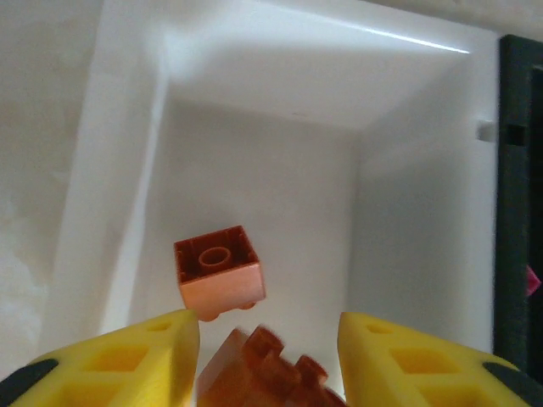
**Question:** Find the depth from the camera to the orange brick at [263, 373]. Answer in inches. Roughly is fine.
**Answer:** That's 3 inches.

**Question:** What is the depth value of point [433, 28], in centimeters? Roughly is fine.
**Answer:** I'd estimate 11 centimeters.

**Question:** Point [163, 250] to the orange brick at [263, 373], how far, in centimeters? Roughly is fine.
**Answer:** approx 9 centimeters

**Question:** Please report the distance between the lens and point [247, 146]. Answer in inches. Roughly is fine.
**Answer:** I'd estimate 7 inches.

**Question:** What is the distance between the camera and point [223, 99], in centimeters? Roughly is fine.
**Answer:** That's 16 centimeters.

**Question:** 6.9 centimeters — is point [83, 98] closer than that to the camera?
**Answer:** no

